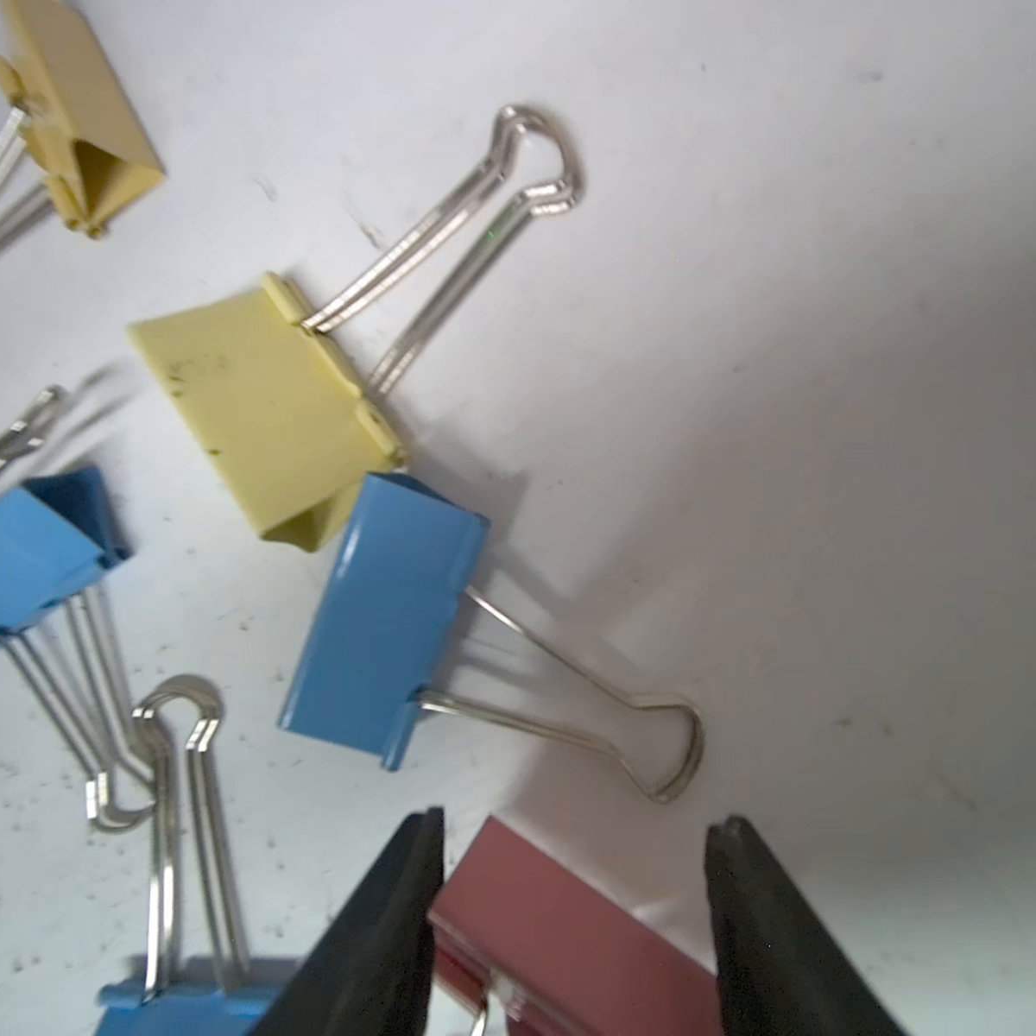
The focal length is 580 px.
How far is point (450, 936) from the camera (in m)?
0.078
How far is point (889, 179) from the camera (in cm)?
10.8
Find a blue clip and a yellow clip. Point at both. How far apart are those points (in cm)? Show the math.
Blue clip: pixel (411, 545), depth ≈ 11.4 cm
Yellow clip: pixel (279, 407), depth ≈ 12.1 cm
Difference across the image ≈ 3.9 cm
Depth difference = 12.1 - 11.4 = 0.7 cm
Straight-line distance = √(difference across the image² + depth difference²) = √(3.9² + 0.7²) = 4.0 cm
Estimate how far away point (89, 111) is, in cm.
13.5
